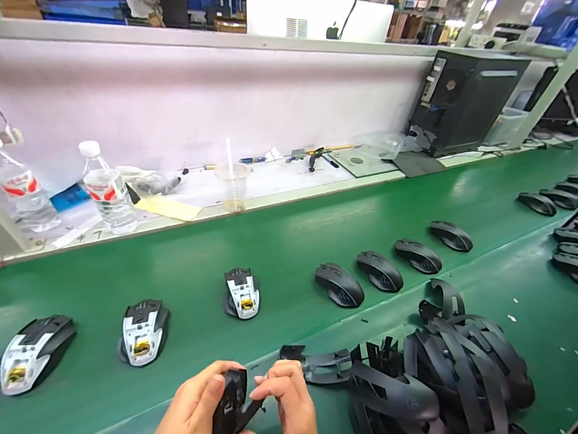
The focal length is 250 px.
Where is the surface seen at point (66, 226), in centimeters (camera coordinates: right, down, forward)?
(-56.4, 2.4, 64.1)

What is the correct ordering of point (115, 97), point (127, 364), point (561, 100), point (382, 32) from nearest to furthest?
point (127, 364) < point (115, 97) < point (382, 32) < point (561, 100)

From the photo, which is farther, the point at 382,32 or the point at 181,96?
the point at 382,32

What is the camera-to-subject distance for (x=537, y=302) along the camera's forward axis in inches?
22.80

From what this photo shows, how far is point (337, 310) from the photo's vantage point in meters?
0.527

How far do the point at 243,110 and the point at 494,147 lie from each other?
53.20 inches

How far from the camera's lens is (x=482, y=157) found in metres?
1.211

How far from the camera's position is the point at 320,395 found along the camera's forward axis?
1.341ft

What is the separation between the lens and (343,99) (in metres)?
1.024

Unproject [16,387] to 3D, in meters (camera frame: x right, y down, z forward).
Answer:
(-0.405, 0.253, 0.376)

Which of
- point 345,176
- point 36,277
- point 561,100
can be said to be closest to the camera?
point 36,277

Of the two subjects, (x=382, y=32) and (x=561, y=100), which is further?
(x=561, y=100)

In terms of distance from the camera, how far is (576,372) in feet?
1.537

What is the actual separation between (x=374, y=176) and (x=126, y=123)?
0.853 metres

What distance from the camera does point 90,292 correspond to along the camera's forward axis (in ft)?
2.152

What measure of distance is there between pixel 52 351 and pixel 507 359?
73.9 centimetres

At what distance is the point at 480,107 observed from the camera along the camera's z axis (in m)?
1.011

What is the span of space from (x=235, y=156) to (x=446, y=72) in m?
0.899

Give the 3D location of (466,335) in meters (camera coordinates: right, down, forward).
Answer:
(0.318, 0.212, 0.454)

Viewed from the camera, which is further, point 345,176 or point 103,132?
point 345,176

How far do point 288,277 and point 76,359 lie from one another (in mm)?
414

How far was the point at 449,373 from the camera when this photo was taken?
37.4 centimetres

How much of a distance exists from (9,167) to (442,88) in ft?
4.534
